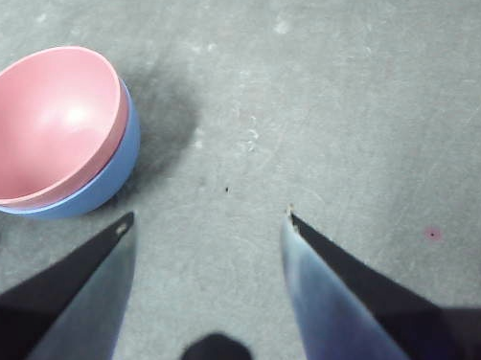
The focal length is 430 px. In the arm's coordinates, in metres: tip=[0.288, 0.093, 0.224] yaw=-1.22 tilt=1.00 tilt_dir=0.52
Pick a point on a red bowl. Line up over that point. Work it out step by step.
Red bowl: pixel (39, 123)
Where the gripper would land: (278, 344)
Offset right in the picture ≈ -0.209 m
Offset up in the picture ≈ 0.192 m
Picture right, in the arm's axes = (cos(yaw), sin(yaw)) = (cos(-1.22), sin(-1.22)) = (0.344, -0.939)
Picture up, in the arm's axes = (-sin(yaw), cos(yaw)) = (0.939, 0.344)
Move = offset right · picture right + offset up · picture up = -0.209 · (0.344, -0.939) + 0.192 · (0.939, 0.344) = (0.108, 0.262) m
Goal = tip + move = (0.288, 0.093) + (0.108, 0.262) = (0.396, 0.355) m
Distance to move = √(0.108² + 0.262²) = 0.283 m
Lined up before the move (within 0.02 m)? 0.283 ≥ 0.02, so no
